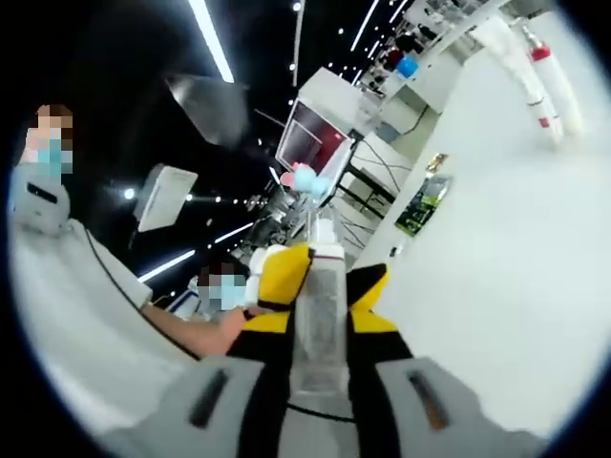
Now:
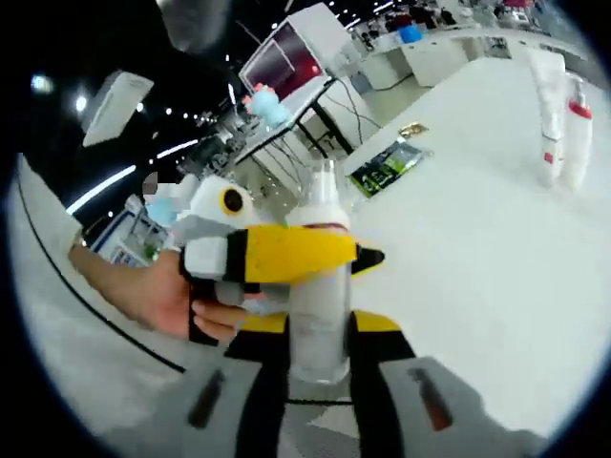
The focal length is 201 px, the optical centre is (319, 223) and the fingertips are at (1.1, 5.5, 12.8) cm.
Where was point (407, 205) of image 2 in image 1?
[445, 232]
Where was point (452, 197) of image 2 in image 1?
[482, 208]
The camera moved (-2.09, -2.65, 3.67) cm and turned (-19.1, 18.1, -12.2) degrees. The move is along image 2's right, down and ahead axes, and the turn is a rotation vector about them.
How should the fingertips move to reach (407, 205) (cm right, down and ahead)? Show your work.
Same point in image 1: (445, 232)
Lens distortion: too large to triangulate
Depth by eye ≈ 28.8 cm
Right of the camera ≈ 13.6 cm
Down from the camera ≈ -2.8 cm
Offset = (right, down, depth) − fingertips = (13.6, -2.8, 28.8) − (1.1, 5.5, 12.8) = (12.5, -8.3, 16.0) cm
Would closing now pinch that exact spot? no
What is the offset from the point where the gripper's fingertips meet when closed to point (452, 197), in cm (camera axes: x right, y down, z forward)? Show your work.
Same point in image 1: (482, 208)
Lens distortion: too large to triangulate
Depth by eye ≈ 24.1 cm
Right of the camera ≈ 19.3 cm
Down from the camera ≈ -3.8 cm
Offset = (right, down, depth) − fingertips = (19.3, -3.8, 24.1) − (1.1, 5.5, 12.8) = (18.2, -9.3, 11.3) cm
Would closing now pinch that exact spot? no
